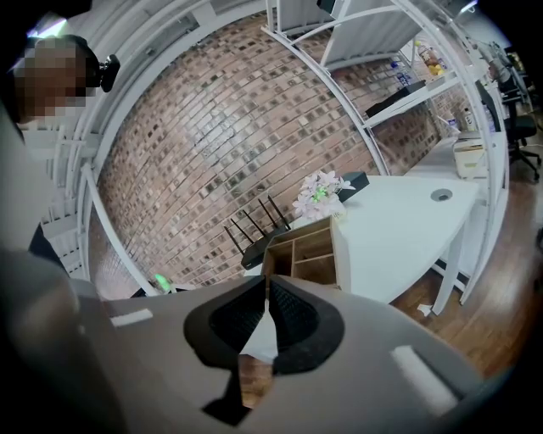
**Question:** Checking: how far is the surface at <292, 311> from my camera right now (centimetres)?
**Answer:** 7.2

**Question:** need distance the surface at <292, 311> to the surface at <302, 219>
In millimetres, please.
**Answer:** 643

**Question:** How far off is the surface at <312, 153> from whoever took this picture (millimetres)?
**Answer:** 643

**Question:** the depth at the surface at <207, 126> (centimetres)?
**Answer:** 63.6

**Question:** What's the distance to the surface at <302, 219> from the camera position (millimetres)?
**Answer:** 694

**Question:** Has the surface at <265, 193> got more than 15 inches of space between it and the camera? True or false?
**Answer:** true

